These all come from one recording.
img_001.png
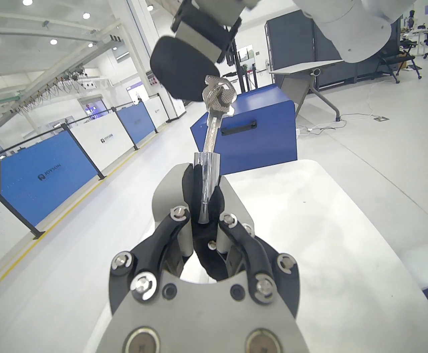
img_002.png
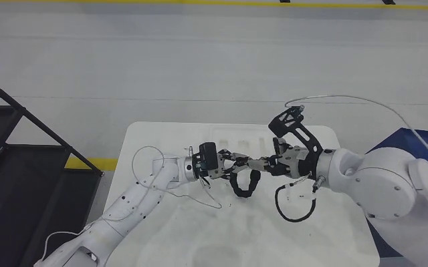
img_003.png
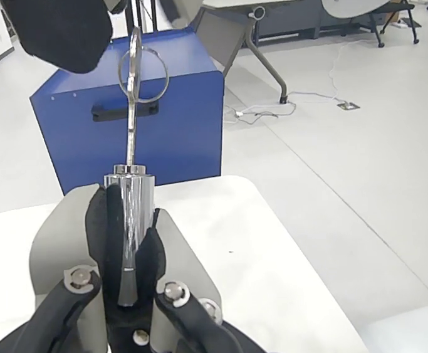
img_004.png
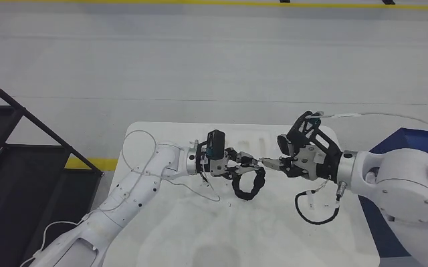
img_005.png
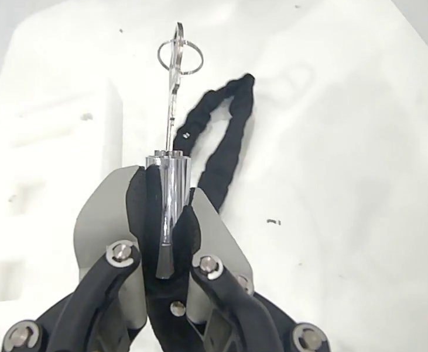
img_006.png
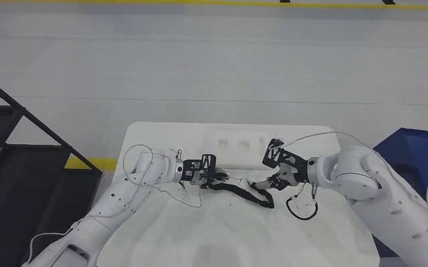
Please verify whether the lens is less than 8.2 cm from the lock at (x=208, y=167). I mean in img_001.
No.

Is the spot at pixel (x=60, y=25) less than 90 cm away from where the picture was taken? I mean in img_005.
Yes.

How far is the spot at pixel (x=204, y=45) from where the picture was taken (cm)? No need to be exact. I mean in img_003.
307 cm.

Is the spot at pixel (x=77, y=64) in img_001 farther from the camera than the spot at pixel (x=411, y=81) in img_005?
Yes.

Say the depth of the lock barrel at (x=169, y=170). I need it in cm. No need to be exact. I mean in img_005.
11 cm.

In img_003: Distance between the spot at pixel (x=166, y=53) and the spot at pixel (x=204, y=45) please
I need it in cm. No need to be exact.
240 cm.

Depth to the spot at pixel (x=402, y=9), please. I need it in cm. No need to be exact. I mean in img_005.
123 cm.

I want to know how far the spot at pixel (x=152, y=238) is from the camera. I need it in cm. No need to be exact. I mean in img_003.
10 cm.

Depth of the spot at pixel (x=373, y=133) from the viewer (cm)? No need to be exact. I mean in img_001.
157 cm.

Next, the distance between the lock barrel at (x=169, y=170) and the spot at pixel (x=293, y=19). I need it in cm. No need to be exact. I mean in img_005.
37 cm.

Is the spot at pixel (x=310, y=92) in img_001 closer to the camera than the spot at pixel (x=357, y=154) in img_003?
No.

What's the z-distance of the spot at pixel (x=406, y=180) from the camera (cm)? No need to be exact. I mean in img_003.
179 cm.

